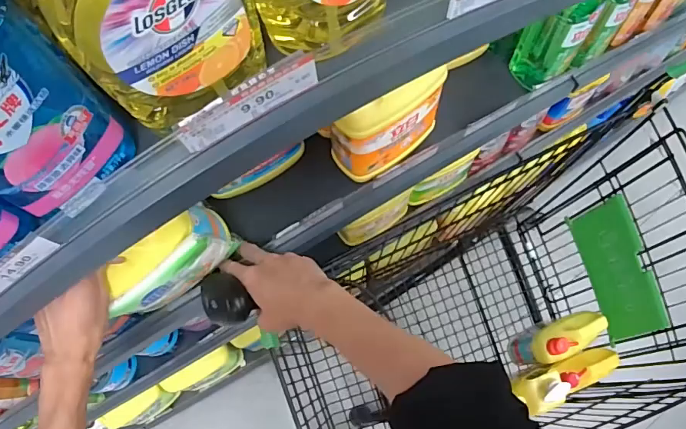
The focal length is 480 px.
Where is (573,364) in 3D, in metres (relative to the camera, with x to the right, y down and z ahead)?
(0.439, 0.266, 0.784)

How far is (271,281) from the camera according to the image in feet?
1.65

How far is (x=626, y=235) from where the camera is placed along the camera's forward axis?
776 mm

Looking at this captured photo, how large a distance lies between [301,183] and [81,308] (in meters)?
0.42

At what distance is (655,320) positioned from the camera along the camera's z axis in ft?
2.41

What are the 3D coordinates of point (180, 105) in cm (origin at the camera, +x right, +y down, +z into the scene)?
(-12.0, -8.4, 33.6)

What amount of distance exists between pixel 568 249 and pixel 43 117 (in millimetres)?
970

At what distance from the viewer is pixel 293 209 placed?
0.74 metres

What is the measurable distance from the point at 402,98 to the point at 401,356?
26.8cm

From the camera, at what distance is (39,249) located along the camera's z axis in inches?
11.52

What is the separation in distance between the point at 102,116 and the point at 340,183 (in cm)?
54.6

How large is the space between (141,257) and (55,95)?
0.24 m

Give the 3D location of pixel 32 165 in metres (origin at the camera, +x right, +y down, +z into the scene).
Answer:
(-0.184, -0.036, 0.239)

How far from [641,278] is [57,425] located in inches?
36.40

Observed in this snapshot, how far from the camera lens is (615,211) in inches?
31.15

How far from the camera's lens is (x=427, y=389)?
13.76 inches

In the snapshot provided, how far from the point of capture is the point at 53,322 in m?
0.36

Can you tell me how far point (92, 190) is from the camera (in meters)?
0.30
